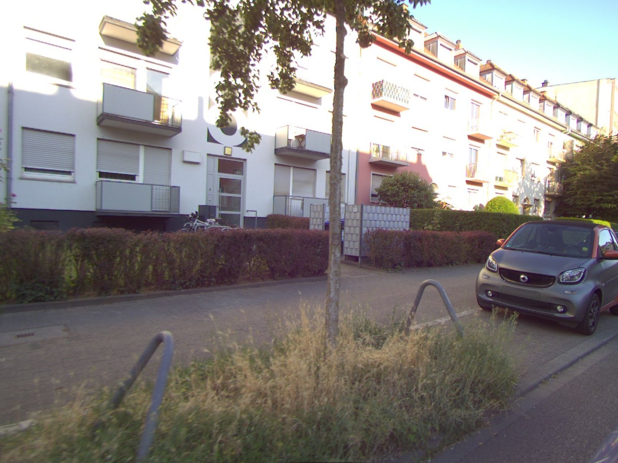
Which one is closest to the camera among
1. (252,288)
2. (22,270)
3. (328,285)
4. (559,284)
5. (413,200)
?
(22,270)

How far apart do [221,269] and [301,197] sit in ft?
33.8

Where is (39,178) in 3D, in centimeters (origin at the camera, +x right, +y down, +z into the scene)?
(-782, -150, 1157)

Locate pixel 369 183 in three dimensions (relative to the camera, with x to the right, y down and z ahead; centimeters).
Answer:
(319, -238, 1979)

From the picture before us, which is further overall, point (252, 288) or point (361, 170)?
point (361, 170)

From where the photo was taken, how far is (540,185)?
32.4 metres

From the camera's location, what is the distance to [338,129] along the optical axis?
10.1 ft

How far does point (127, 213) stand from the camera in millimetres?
12102

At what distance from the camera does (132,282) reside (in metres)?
6.18

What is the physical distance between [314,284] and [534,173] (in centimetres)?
3111

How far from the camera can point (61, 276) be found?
577cm

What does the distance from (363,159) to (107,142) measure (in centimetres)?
1151

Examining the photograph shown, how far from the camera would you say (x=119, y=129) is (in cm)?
1276

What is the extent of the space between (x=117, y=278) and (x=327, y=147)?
11988 mm

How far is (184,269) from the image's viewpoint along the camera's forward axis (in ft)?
21.8

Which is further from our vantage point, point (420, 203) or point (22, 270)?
point (420, 203)

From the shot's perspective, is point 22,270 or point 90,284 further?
point 90,284

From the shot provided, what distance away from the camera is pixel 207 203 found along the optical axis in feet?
48.5

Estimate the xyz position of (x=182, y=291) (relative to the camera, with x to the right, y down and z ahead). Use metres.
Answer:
(-2.11, 0.96, 6.55)

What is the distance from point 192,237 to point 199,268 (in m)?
0.63

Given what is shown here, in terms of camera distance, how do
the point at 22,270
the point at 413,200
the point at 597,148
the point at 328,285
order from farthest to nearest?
1. the point at 597,148
2. the point at 413,200
3. the point at 328,285
4. the point at 22,270

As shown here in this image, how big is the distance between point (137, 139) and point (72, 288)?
832 centimetres

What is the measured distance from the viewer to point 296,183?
17.2m
